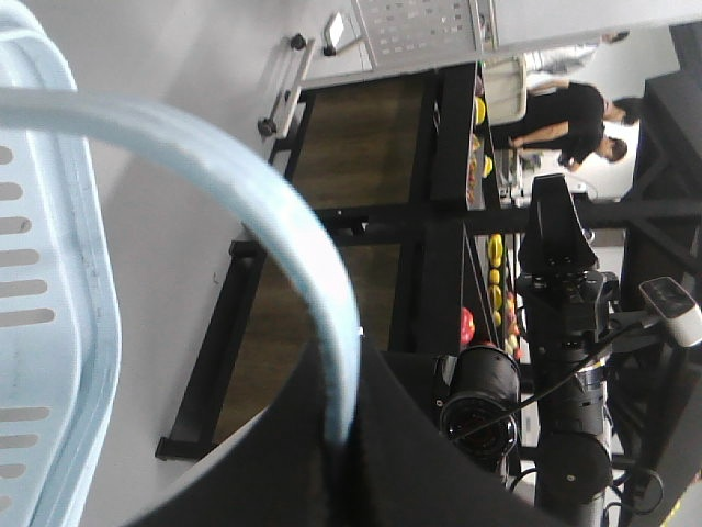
[request] distance from camera to the like block at (672, 314) in mm? Number only.
[reply] 395
[request] Work out how far the spot at pixel (470, 494) is from the like block at (672, 314). (in mm) Number only.
[reply] 403
[request] How far is the spot at pixel (407, 387) located from the spot at pixel (495, 456) in mm? Number only.
[reply] 88
[request] how far is the spot at pixel (383, 251) from the spot at pixel (389, 328) in real life
(in mm) Number only.
[reply] 254
[request] How much distance separates the camera from the spot at pixel (470, 494) in mm? Number only.
[reply] 64
[request] depth of the spot at pixel (383, 251)
(in mm) Number only.
[reply] 1567
[request] Please tell me the depth of the spot at pixel (389, 328) as seen from the camera. (in mm) Number only.
[reply] 1407
